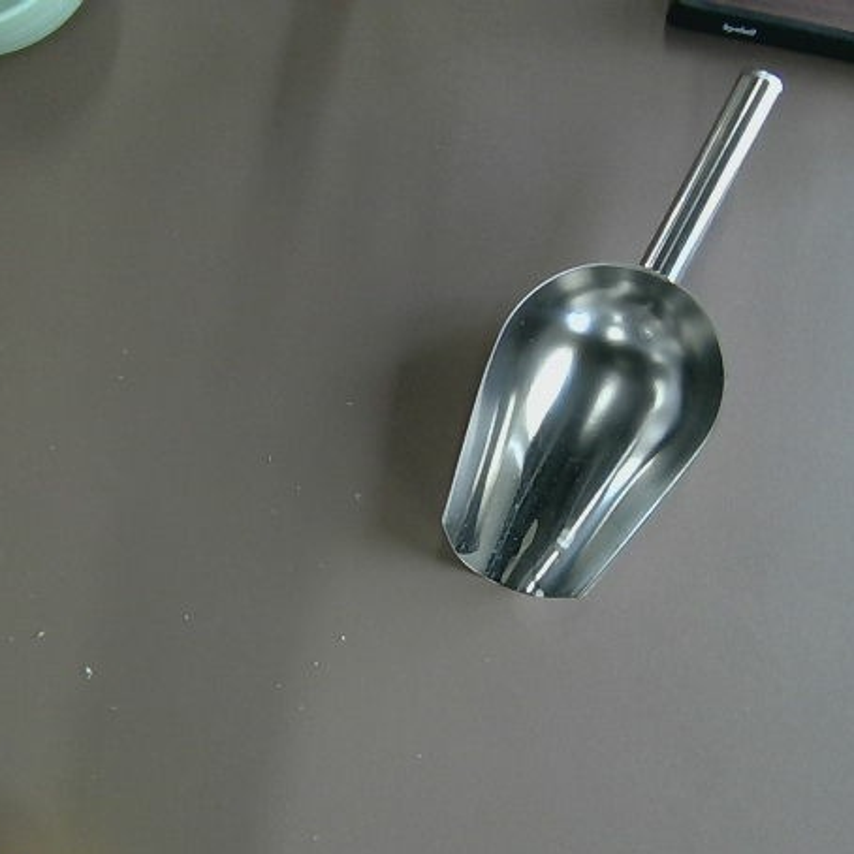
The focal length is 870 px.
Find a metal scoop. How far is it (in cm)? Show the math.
Position in the image: (595, 412)
Endpoints: (529, 294), (721, 358)
Span in the image = √((721 − 529)² + (358 − 294)²) = 202 px
True span ≈ 8.3 cm
Depth = focal length × true span / span in the image = 870 × 8.3 / 202 = 35.7 cm
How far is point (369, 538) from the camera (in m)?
0.39
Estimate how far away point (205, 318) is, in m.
0.40
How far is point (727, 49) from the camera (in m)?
0.42
